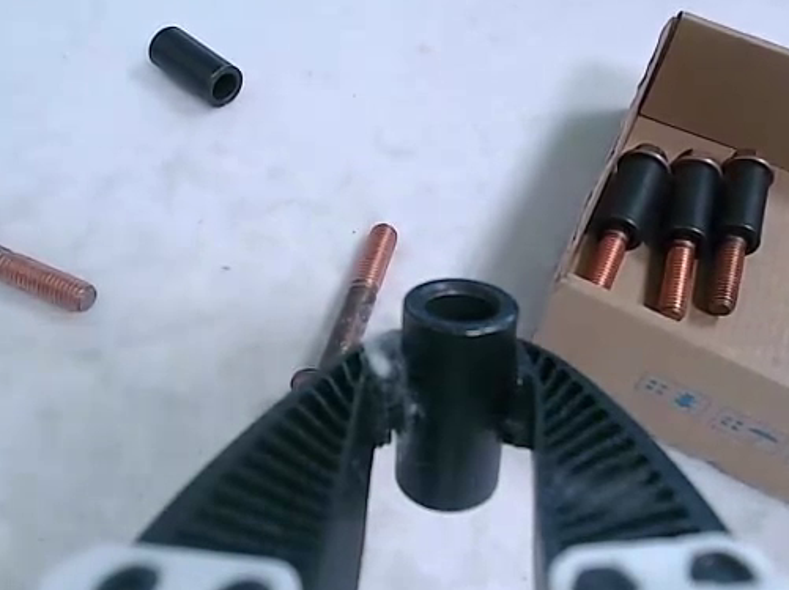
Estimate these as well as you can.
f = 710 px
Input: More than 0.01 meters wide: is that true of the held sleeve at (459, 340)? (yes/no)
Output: Yes
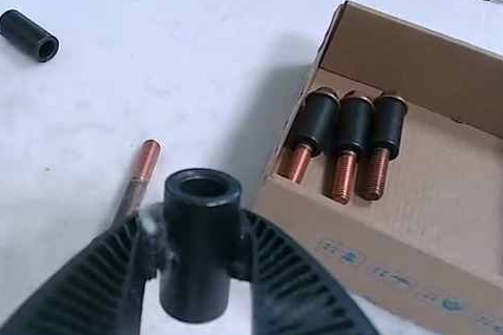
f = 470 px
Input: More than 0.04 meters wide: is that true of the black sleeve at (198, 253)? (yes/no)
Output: No
